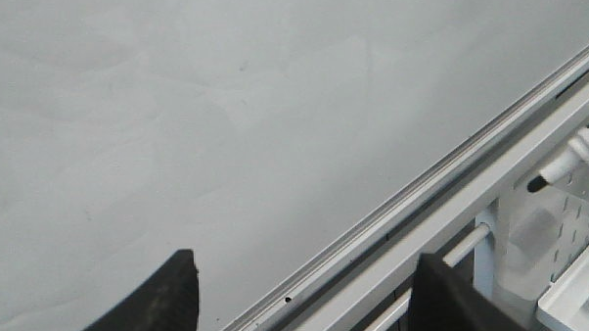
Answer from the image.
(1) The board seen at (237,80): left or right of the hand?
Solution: left
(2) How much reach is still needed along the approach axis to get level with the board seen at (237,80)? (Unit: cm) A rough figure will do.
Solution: about 8 centimeters
